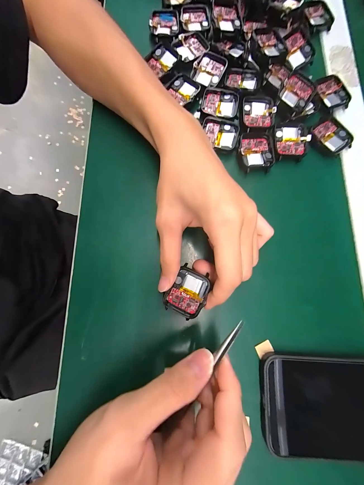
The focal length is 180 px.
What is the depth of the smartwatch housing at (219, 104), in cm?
21.8
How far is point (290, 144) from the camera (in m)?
0.206
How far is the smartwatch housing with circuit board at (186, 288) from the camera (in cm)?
18.1
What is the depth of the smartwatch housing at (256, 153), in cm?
20.7
